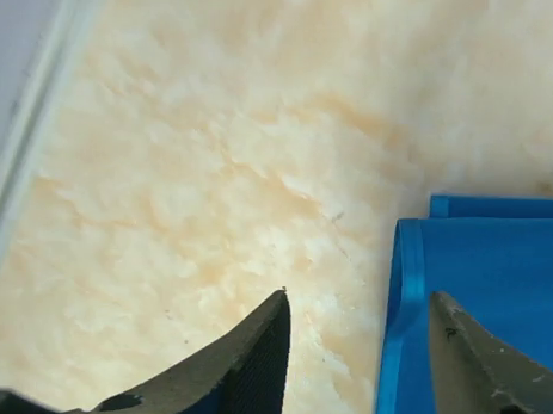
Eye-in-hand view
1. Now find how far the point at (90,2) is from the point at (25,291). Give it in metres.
0.166 m.
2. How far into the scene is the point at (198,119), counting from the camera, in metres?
0.276 m.
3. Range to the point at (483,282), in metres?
0.231 m.
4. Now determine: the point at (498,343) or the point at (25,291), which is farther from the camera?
The point at (25,291).
